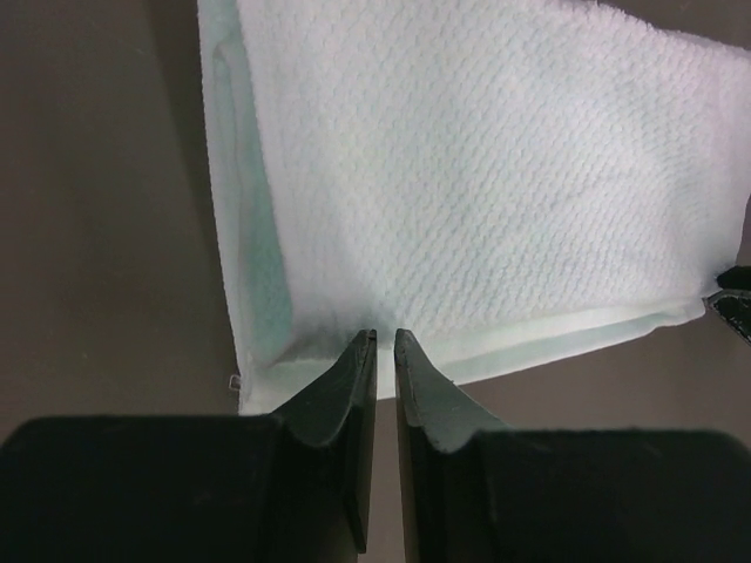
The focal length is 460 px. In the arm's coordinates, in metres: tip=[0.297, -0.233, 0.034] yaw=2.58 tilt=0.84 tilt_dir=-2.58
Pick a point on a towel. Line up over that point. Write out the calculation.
Towel: at (509, 181)
Where the gripper would land: (377, 337)
Error right in the image ≈ 0.050 m
Error up in the image ≈ 0.053 m
Image right, in the arm's axes = (cos(yaw), sin(yaw)) = (cos(2.58), sin(2.58)) = (-0.846, 0.533)
Image up, in the arm's axes = (-sin(yaw), cos(yaw)) = (-0.533, -0.846)
Move = error right × image right + error up × image up = 0.050 × (-0.846, 0.533) + 0.053 × (-0.533, -0.846) = (-0.071, -0.018) m
Goal = tip + move = (0.297, -0.233) + (-0.071, -0.018) = (0.226, -0.251) m
Distance to move = √((-0.071)² + (-0.018)²) = 0.073 m
Already lined up (within 0.02 m)? 0.073 ≥ 0.02, so no
